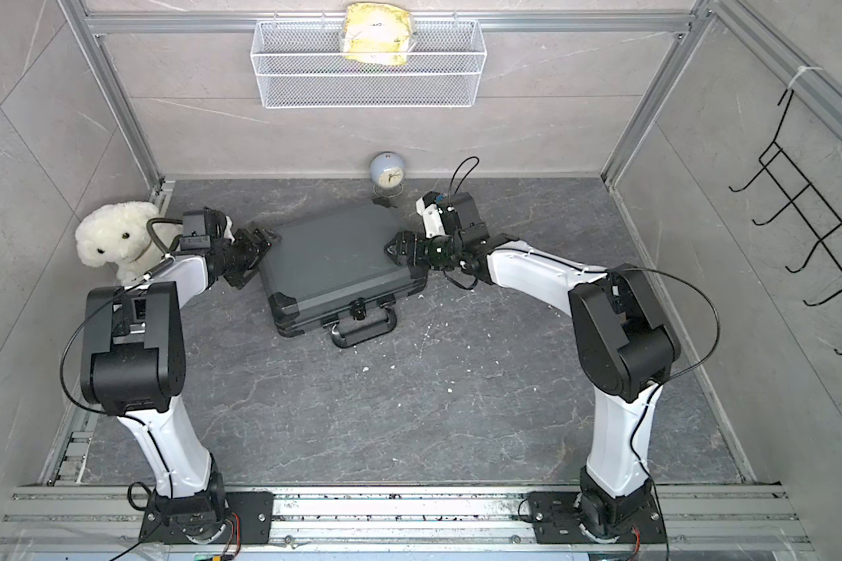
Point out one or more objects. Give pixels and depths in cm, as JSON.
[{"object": "aluminium mounting rail", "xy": [39, 518], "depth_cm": 76.5}, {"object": "black wire hook rack", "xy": [781, 202], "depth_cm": 75.5}, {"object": "white wire mesh basket", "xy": [290, 67], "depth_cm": 90.6}, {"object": "yellow packet in basket", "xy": [376, 34], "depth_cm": 87.7}]
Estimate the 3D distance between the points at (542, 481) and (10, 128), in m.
1.041
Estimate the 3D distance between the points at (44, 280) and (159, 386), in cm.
49.5
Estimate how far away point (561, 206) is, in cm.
117.9
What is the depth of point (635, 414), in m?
0.562
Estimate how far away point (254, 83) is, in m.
0.914
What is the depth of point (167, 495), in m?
0.628
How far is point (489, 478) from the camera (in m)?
0.796
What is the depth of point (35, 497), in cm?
78.5
